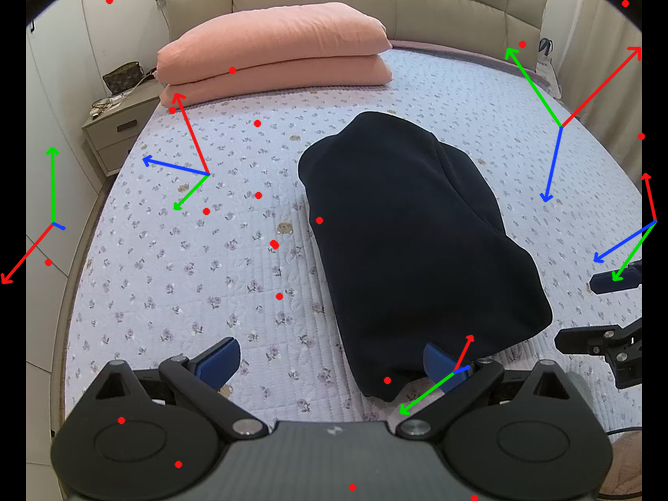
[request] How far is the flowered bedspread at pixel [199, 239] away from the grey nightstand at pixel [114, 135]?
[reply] I'd say 123.3 cm.
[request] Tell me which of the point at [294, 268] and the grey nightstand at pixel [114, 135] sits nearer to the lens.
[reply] The point at [294, 268] is closer to the camera.
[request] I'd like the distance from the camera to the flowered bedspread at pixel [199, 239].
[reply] Maybe 31.2 cm.
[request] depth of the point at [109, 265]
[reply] About 29.0 cm.
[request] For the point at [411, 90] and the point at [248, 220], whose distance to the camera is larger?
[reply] The point at [411, 90] is more distant.
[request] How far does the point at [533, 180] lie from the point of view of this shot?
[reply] Somewhere near 41.5 cm.
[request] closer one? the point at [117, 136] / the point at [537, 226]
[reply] Should be the point at [537, 226].
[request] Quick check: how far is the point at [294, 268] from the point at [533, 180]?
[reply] I get 46.4 cm.
